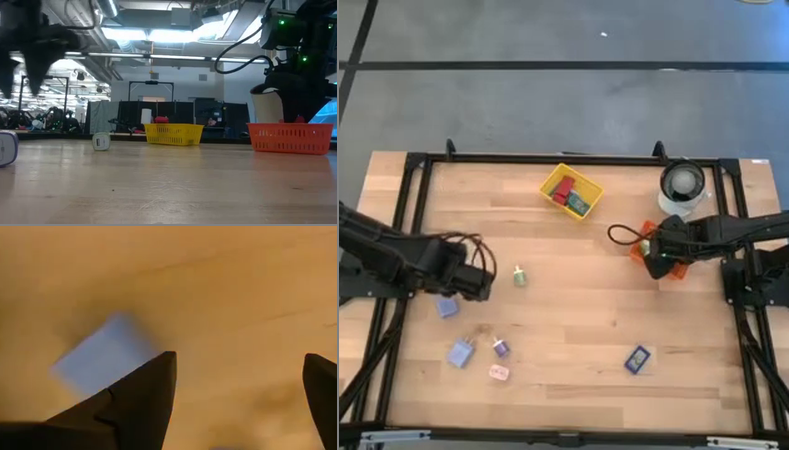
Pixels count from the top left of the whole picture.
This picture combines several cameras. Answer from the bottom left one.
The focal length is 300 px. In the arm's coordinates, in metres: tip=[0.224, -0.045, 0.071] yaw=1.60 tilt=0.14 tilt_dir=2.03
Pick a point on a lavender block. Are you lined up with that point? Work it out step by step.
Lavender block: pixel (105, 353)
Going straight down, the gripper lands at: (211, 306)
Error right in the picture ≈ -0.062 m
Error up in the picture ≈ -0.018 m
Picture right, in the arm's axes = (cos(yaw), sin(yaw)) = (cos(1.60), sin(1.60)) = (-0.029, 1.000)
Picture up, in the arm's axes = (-sin(yaw), cos(yaw)) = (-1.000, -0.029)
Move = error right * picture right + error up * picture up = -0.062 * (-0.029, 1.000) + (-0.018) * (-1.000, -0.029) = (0.020, -0.061) m
New position = tip + move = (0.224, -0.045) + (0.020, -0.061) = (0.244, -0.106) m
Length of the move = sqrt(0.020^2 + (-0.061)^2) = 0.064 m
Lined up (within 0.02 m)? 0.064 >= 0.02, so no
